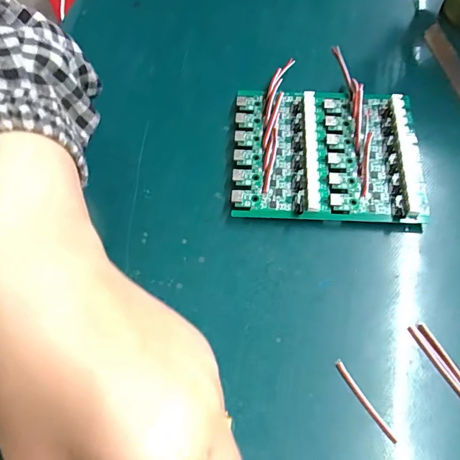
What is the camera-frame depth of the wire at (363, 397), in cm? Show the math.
Edges: (336, 361), (395, 443)
Physical size parallel to the image plane ≈ 5.4 cm
Size in the image = √((395 − 336)² + (443 − 361)²) = 101 px
Focal length ≈ 410 px
Distance from the camera = focal length × physical size / size in the image = 410 × 5.4 / 101 = 21.9 cm
